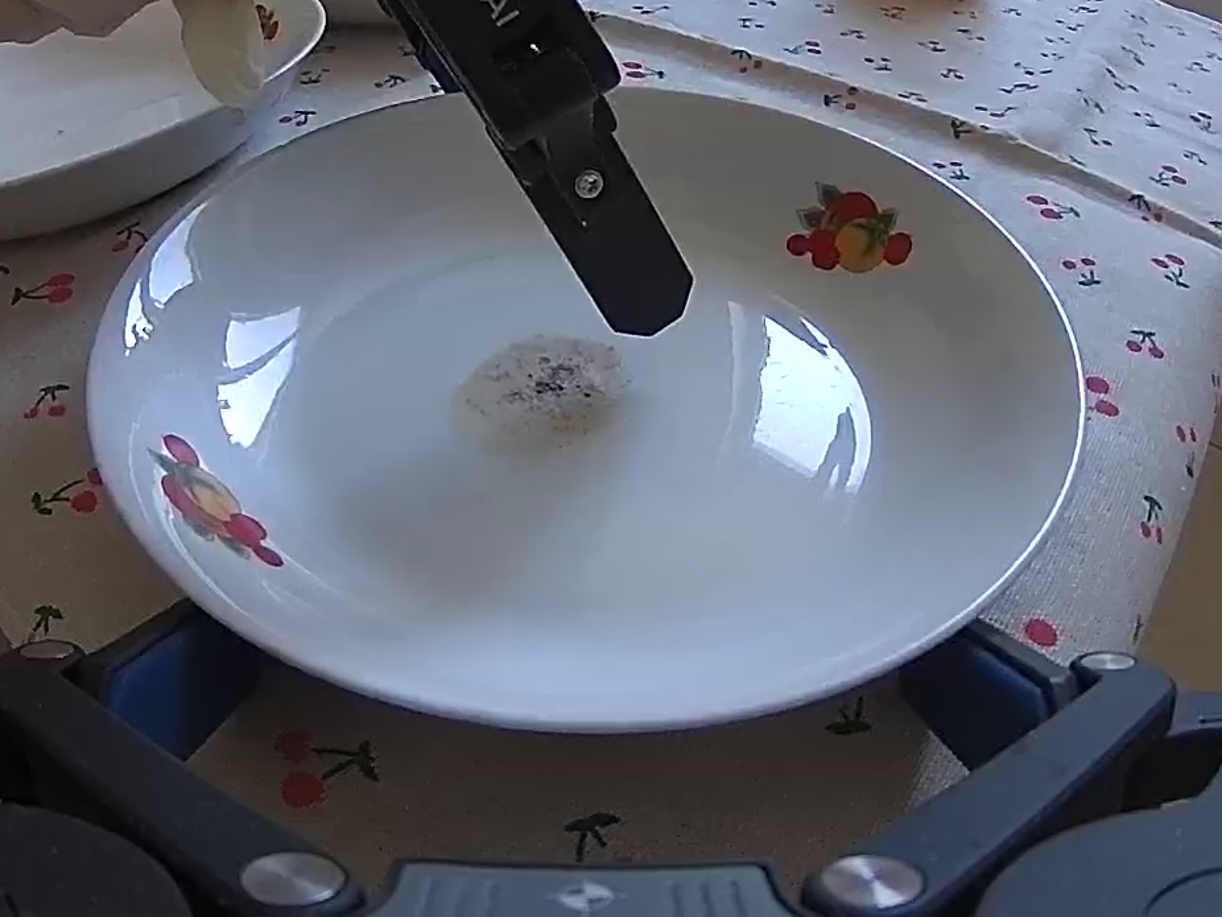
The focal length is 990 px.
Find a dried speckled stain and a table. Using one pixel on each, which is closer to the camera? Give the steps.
Dried speckled stain: at (540, 395), depth ≈ 19.7 cm
Table: at (1121, 58), depth ≈ 39.1 cm
Comparison: 19.7 < 39.1
Closer to the camera: dried speckled stain
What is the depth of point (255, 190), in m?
0.193
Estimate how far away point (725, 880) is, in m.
0.057
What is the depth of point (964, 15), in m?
0.421
